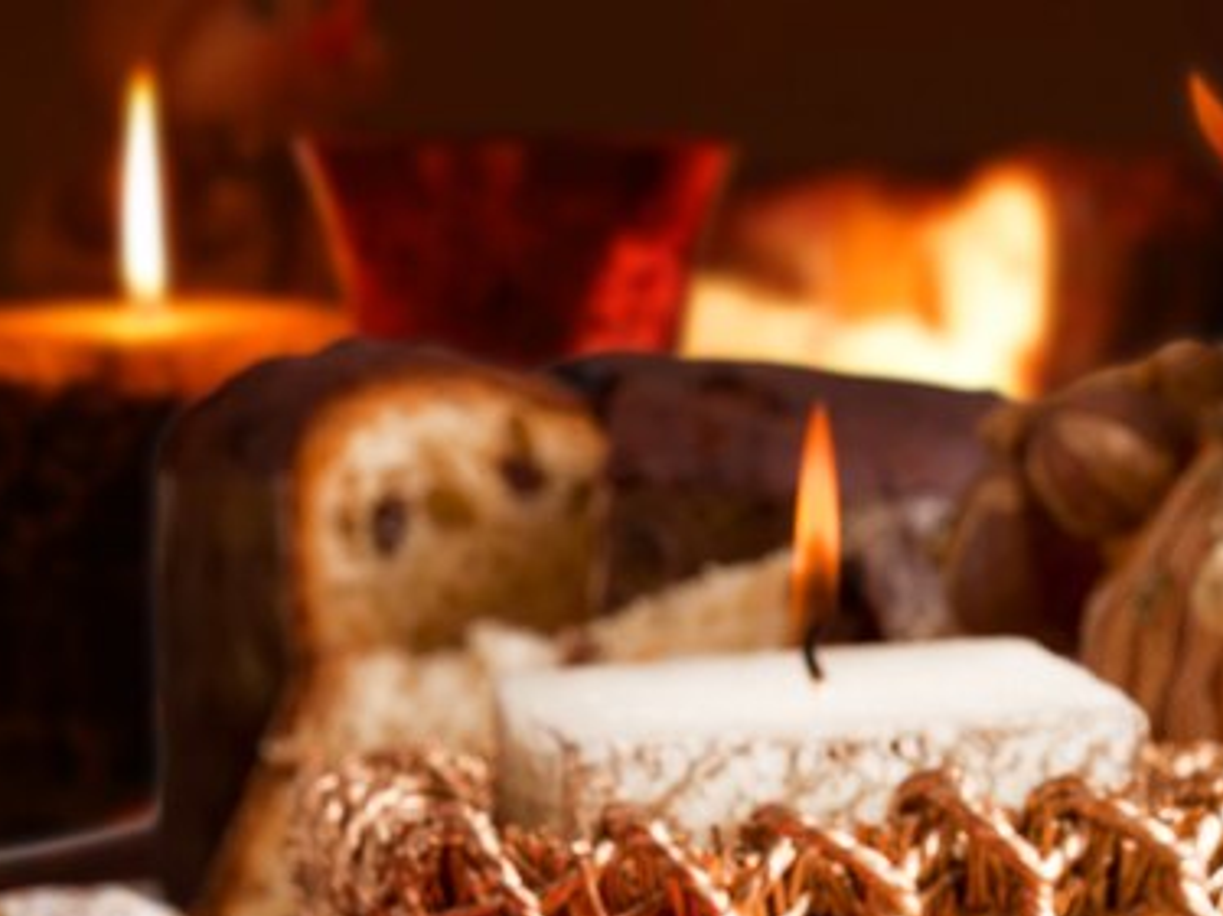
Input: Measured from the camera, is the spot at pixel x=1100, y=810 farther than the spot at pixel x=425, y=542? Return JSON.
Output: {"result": false}
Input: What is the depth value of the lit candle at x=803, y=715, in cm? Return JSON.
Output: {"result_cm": 73.8}
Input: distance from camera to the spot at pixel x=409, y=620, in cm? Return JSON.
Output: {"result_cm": 107.5}
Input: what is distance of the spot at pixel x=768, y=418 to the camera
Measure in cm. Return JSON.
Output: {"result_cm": 108.1}
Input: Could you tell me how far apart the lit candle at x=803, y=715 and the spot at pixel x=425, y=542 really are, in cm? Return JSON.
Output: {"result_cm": 34.4}
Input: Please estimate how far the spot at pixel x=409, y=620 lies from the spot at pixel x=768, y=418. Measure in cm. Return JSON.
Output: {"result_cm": 8.6}
